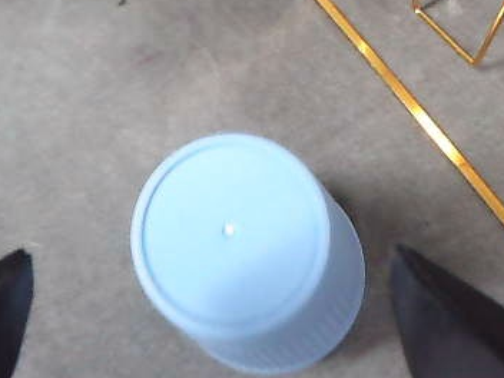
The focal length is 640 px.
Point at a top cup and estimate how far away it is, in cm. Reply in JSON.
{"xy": [246, 245], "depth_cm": 17.9}
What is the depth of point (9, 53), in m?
0.390
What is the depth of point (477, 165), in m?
0.319
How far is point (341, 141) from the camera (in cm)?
33.5
